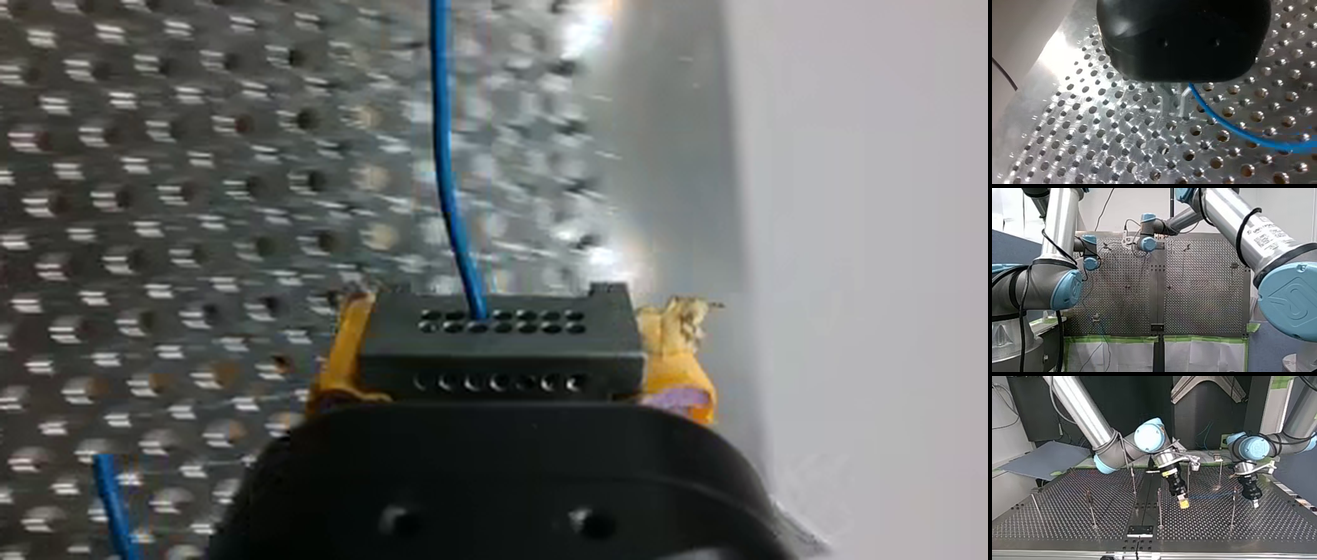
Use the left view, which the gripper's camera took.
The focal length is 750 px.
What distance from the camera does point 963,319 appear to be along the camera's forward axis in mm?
302

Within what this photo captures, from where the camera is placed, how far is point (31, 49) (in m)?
0.233

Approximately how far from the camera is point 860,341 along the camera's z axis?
0.296 m

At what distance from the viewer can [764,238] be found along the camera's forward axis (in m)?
0.283

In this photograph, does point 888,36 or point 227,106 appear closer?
point 227,106

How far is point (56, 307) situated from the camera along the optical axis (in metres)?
0.241

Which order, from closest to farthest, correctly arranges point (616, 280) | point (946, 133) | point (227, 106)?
point (227, 106) < point (616, 280) < point (946, 133)

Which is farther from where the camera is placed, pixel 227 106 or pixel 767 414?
pixel 767 414

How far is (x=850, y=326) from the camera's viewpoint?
0.967ft

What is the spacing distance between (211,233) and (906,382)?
0.268m

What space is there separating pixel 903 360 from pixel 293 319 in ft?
0.771

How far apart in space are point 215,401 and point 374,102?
0.112 metres

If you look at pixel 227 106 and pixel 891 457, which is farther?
pixel 891 457

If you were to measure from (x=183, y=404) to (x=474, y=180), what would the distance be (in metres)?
0.122

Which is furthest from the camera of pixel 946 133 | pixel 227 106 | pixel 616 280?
pixel 946 133

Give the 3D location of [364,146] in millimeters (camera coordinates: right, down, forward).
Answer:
(-43, -44, 251)

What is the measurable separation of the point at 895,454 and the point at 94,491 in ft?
0.975

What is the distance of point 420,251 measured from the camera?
258 millimetres

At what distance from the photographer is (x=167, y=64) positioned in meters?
0.240

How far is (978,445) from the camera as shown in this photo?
12.13 inches

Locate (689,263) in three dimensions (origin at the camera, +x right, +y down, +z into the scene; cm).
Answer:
(7.1, -0.6, 27.4)

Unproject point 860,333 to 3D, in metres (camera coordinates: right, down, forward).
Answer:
(0.144, 0.021, 0.296)

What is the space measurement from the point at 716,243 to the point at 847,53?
8.7cm
